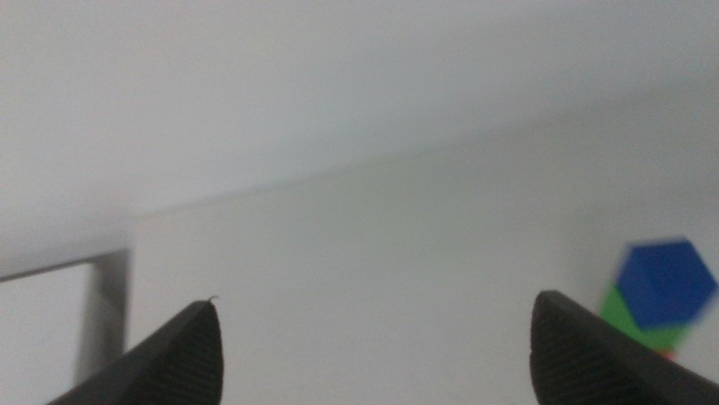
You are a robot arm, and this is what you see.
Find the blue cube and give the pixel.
(665, 282)
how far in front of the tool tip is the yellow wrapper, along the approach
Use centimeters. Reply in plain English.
I can't spot any yellow wrapper.
